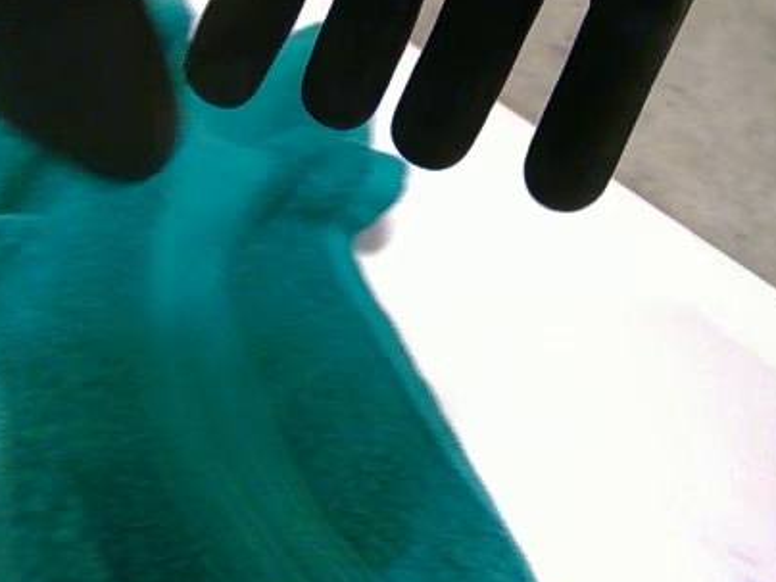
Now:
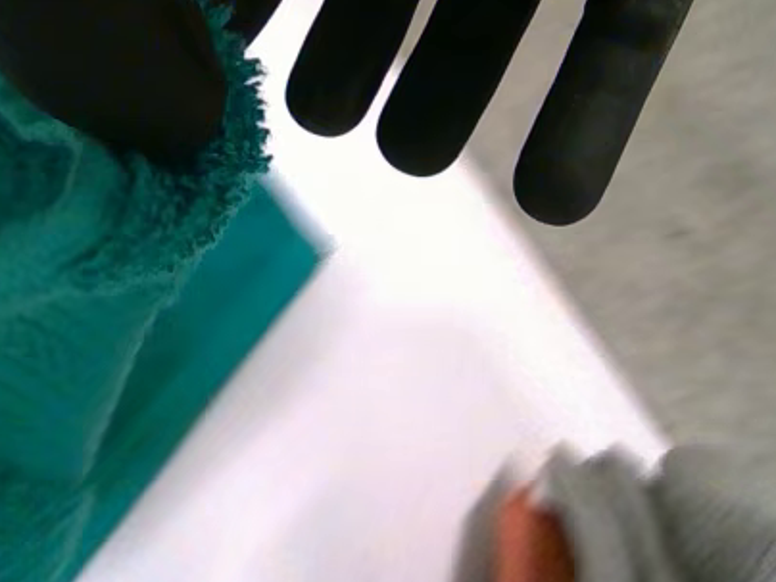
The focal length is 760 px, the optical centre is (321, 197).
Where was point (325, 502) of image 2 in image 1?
[662, 497]
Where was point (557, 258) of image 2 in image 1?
[718, 227]
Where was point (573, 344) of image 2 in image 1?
[775, 307]
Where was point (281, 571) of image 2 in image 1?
[663, 578]
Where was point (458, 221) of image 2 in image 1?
[612, 216]
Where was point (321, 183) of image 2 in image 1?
[481, 204]
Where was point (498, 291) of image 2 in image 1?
[683, 269]
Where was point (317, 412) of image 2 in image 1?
[602, 409]
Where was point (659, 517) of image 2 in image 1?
out of view
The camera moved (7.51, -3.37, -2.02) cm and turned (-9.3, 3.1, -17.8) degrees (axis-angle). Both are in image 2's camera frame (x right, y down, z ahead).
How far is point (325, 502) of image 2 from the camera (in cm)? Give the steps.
In image 1: (662, 497)
Lens distortion: small
Corrected for the turn = (662, 497) rotated by (9.3, -3.1, 17.8) degrees = (516, 435)
Parallax in x = 516 - 325 = 191 px
Pixels from centre = 516 - 321 = 195 px
Depth = (focal length · move right - pixels from centre · move ahead) / parallax = (760 · 7.51 - 195 · (-2.02)) / 191 = (5707.6 - (-393.9)) / 191 = 6101.5 / 191 = 31.9 cm
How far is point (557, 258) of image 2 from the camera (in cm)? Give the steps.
In image 1: (718, 227)
Lens distortion: small
Corrected for the turn = (718, 227) rotated by (9.3, -3.1, 17.8) degrees = (657, 216)
Parallax in x = 657 - 557 = 100 px
Pixels from centre = 657 - 321 = 336 px
Depth = (focal length · move right - pixels from centre · move ahead) / parallax = (760 · 7.51 - 336 · (-2.02)) / 100 = (5707.6 - (-678.72)) / 100 = 6386.32 / 100 = 63.9 cm
